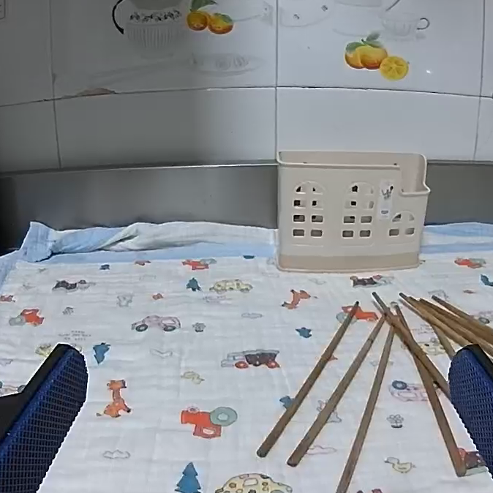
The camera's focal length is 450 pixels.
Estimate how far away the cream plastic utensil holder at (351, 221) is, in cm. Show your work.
Physical span ≈ 19.1 cm
Opposite edges: (278, 211), (425, 214)
Span in the image = √((425 - 278)² + (214 - 211)²) = 147 px
Distance from the camera = focal length × physical span / span in the image = 450 × 19.1 / 147 = 58.5 cm
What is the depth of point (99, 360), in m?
0.400
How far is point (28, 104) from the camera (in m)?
0.599
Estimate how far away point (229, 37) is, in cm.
59.6
